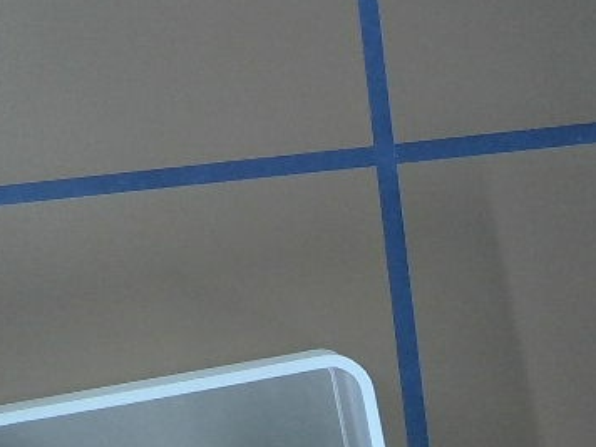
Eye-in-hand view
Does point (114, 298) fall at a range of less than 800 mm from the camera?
yep

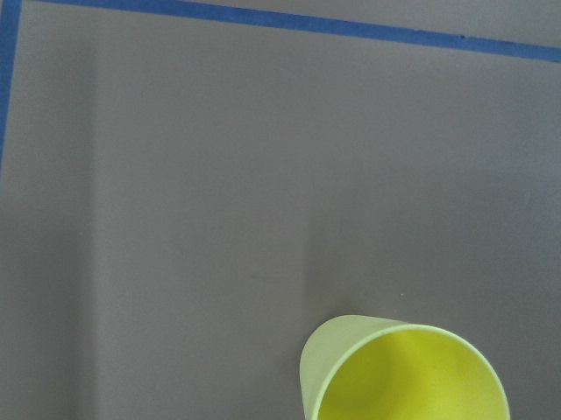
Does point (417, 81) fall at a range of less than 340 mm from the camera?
yep

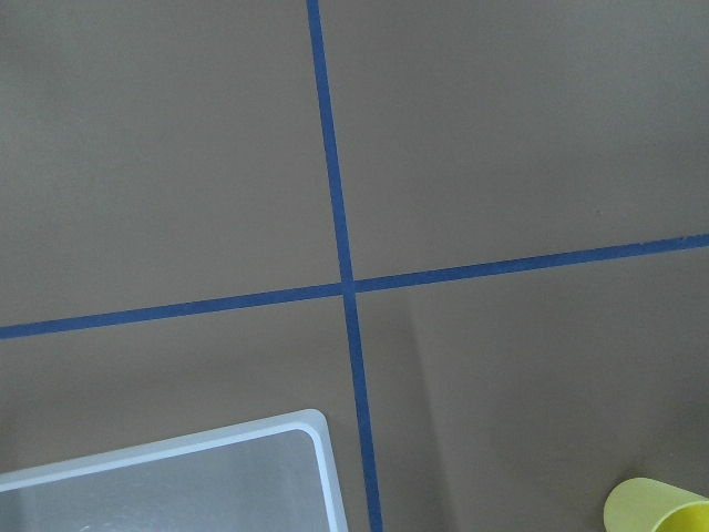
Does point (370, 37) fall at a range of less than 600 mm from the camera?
yep

